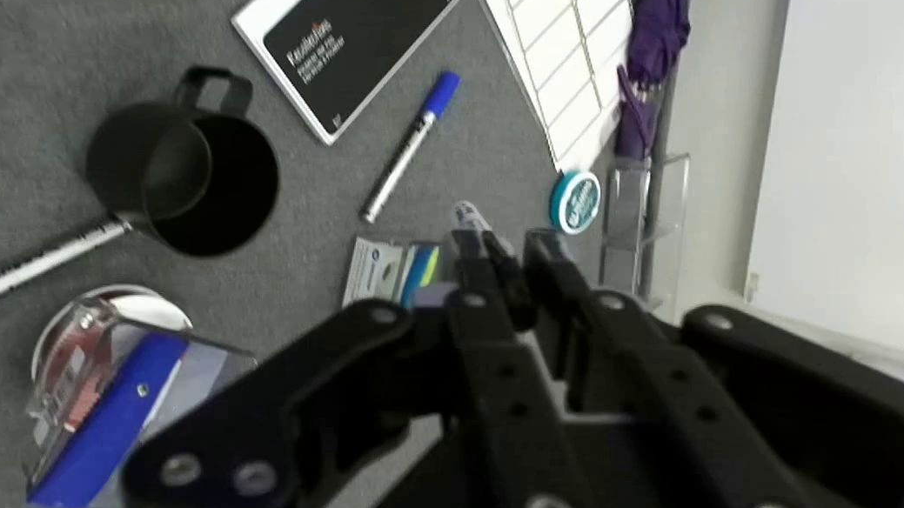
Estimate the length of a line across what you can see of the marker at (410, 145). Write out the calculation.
True span ≈ 15.9 cm
Opposite edges: (365, 221), (453, 73)
Apparent span = √((453 − 365)² + (221 − 73)²) = 172 px
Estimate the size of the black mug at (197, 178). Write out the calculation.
True span ≈ 10.0 cm
Opposite edges: (152, 102), (238, 246)
Apparent span = √((238 − 152)² + (246 − 102)²) = 168 px
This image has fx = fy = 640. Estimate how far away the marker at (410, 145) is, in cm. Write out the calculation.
Depth = focal length × true span ÷ apparent span = 640 × 15.9 ÷ 172 = 59.2 cm
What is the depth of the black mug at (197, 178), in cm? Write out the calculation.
Depth = focal length × true span ÷ apparent span = 640 × 10.0 ÷ 168 = 38.1 cm
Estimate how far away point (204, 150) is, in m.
0.419
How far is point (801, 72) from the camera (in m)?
0.839
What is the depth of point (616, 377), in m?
0.106
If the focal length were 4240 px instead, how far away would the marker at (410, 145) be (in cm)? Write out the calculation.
Depth = focal length × true span ÷ apparent span = 4240 × 15.9 ÷ 172 = 392.0 cm
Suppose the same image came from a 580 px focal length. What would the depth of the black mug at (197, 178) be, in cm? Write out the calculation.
Depth = focal length × true span ÷ apparent span = 580 × 10.0 ÷ 168 = 34.5 cm
